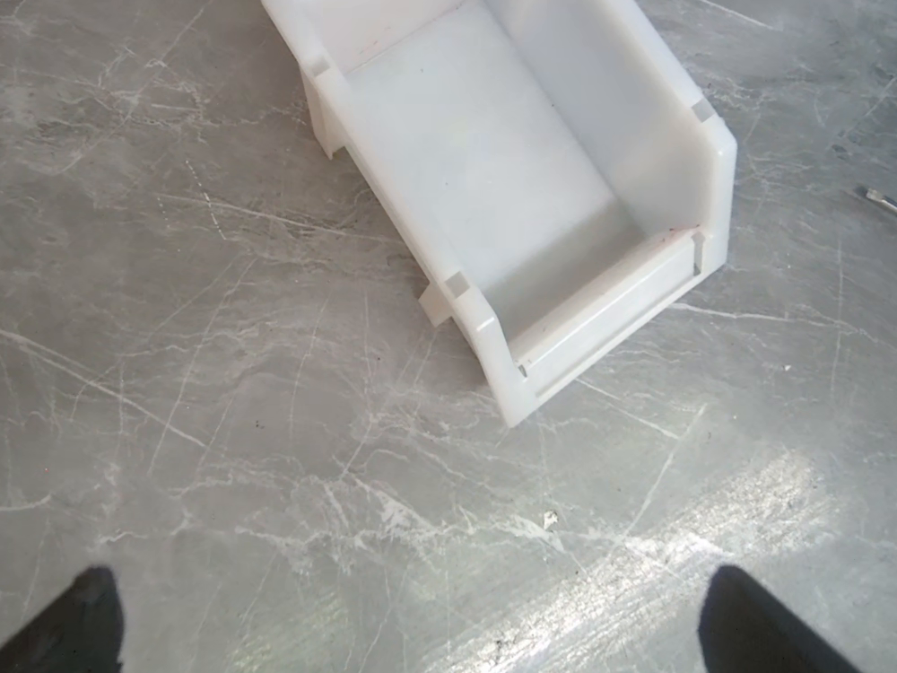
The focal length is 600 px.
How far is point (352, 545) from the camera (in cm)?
26.4
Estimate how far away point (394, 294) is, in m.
0.284
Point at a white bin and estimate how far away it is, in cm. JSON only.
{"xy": [536, 140], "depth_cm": 30.1}
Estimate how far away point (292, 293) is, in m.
0.281
